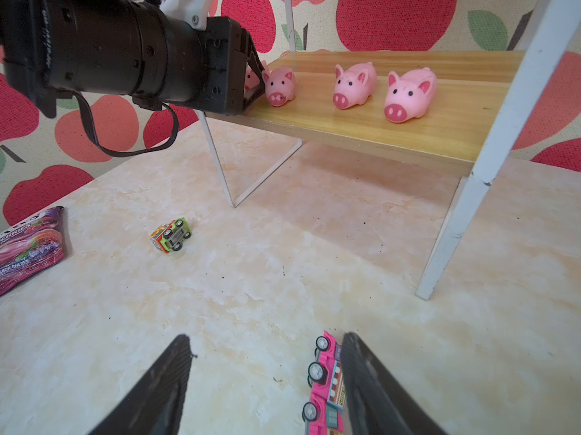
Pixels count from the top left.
How far must the arm move sideways so the gripper is aligned with the pink truck at pixel 326,384? Measure in mm.
51mm right
How far must the arm move sideways so the gripper is aligned with the orange-green truck at pixel 171,235? Measure in mm.
137mm left
Is the gripper going to be short of the pink truck at pixel 326,384 even after moving 40mm in the direction it points?
Yes
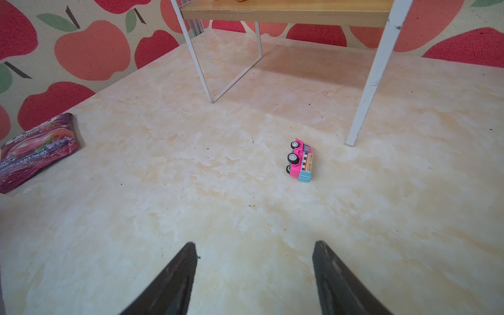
How far must the arm move sideways so the gripper is aligned with the pink truck at pixel 300,161? Measure in mm.
61mm right
Is the gripper going to be short of the pink truck at pixel 300,161 even after moving 300mm in the direction it points?
No
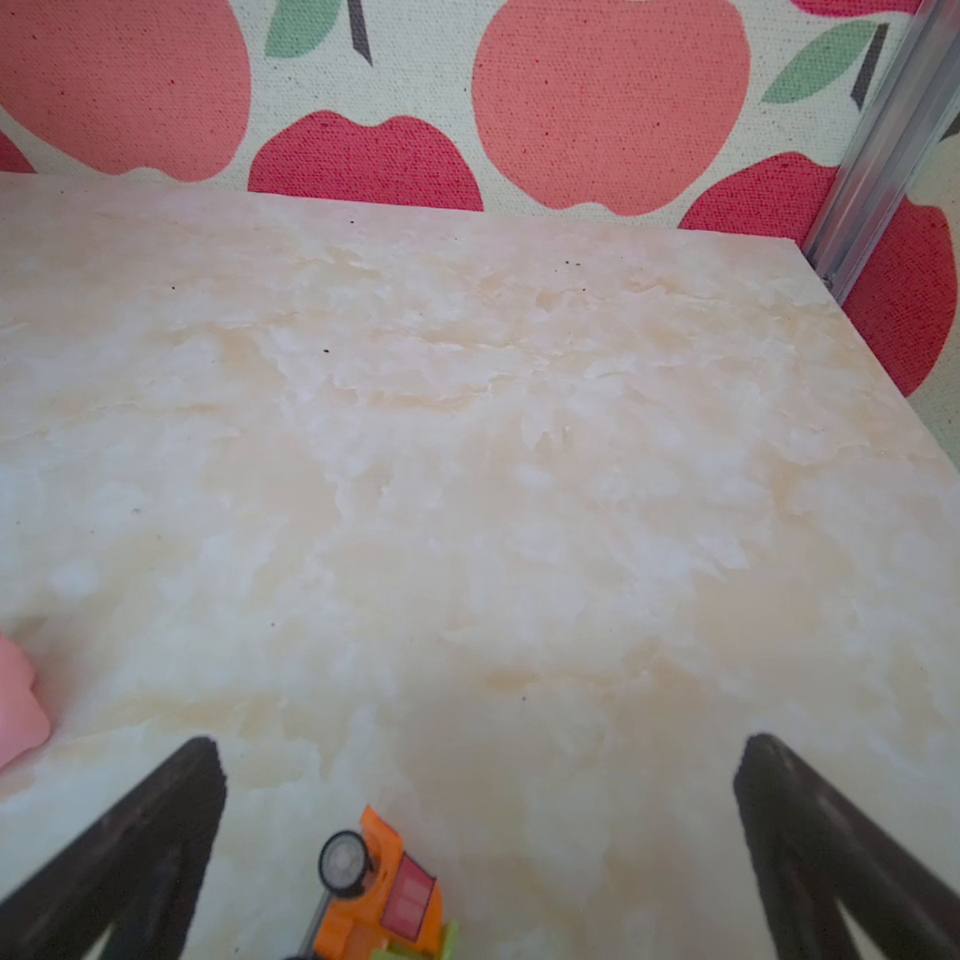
How far must the arm move sideways so the gripper is aligned with the orange-green truck at pixel 380,893? Measure in mm.
21mm left
